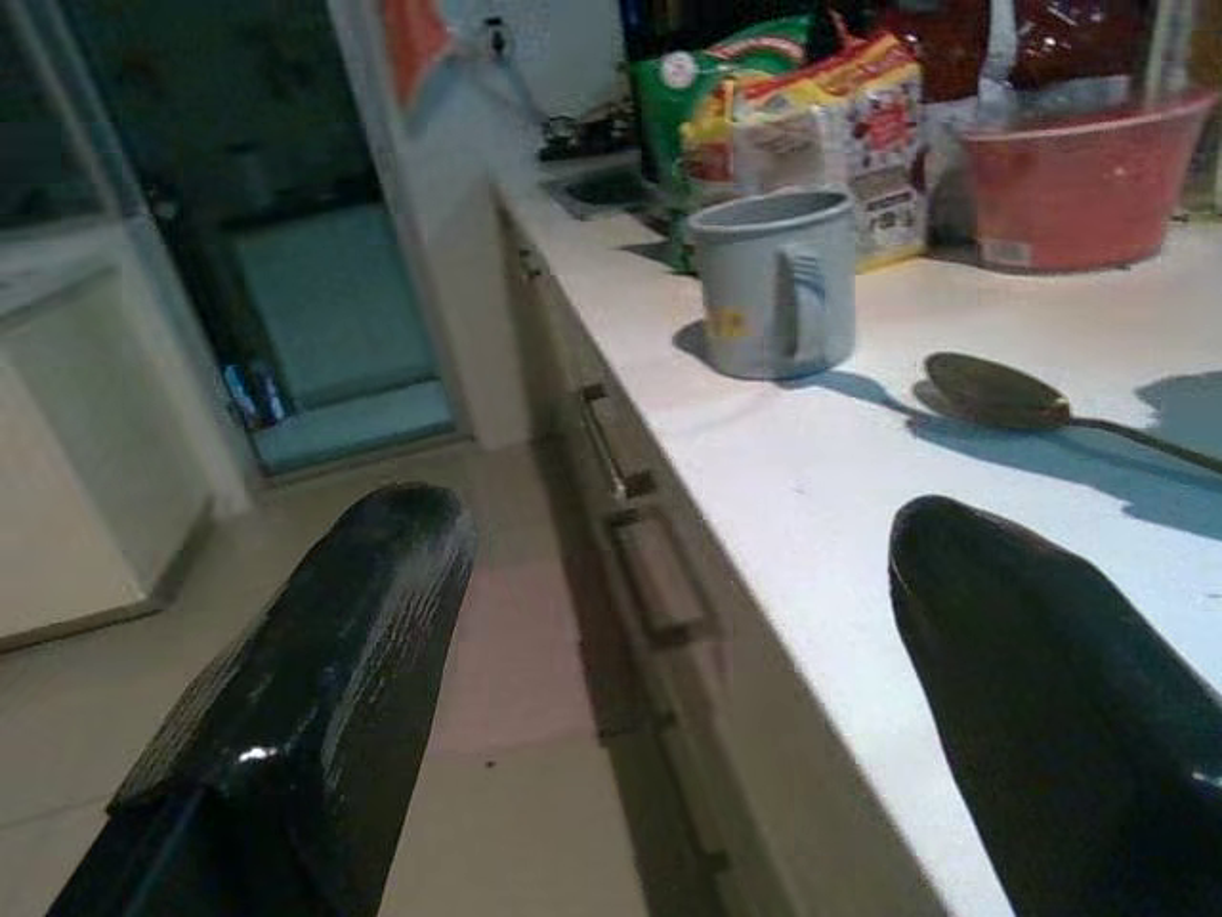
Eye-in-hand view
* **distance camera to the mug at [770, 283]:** 14.6 inches
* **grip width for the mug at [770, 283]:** 3.0 inches
